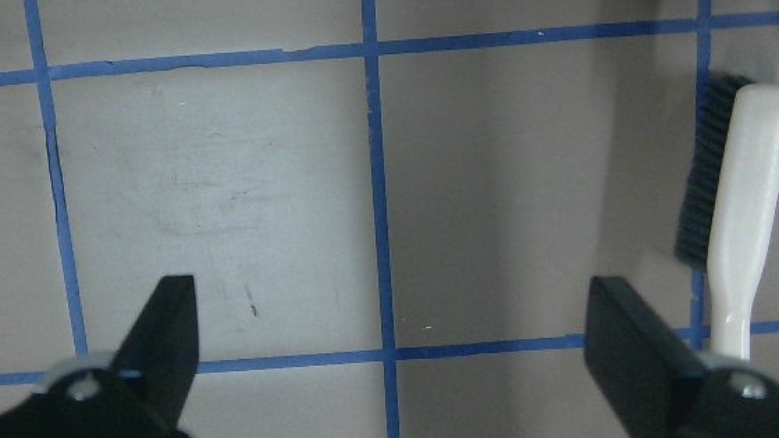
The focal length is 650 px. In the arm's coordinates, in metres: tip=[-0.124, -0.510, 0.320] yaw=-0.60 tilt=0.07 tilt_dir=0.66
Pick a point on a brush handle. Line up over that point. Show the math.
Brush handle: at (749, 167)
Going straight down, the gripper lands at: (362, 125)
Offset right in the image ≈ 0.251 m
Offset up in the image ≈ -0.026 m
Image right, in the arm's axes = (cos(yaw), sin(yaw)) = (cos(-0.60), sin(-0.60)) = (0.825, -0.565)
Image up, in the arm's axes = (-sin(yaw), cos(yaw)) = (0.565, 0.825)
Move = offset right * image right + offset up * image up = 0.251 * (0.825, -0.565) + (-0.026) * (0.565, 0.825) = (0.192, -0.163) m
New position = tip + move = (-0.124, -0.510) + (0.192, -0.163) = (0.068, -0.673) m
Length of the move = sqrt(0.192^2 + (-0.163)^2) = 0.252 m
Already lined up (within 0.02 m)? 0.252 >= 0.02, so no
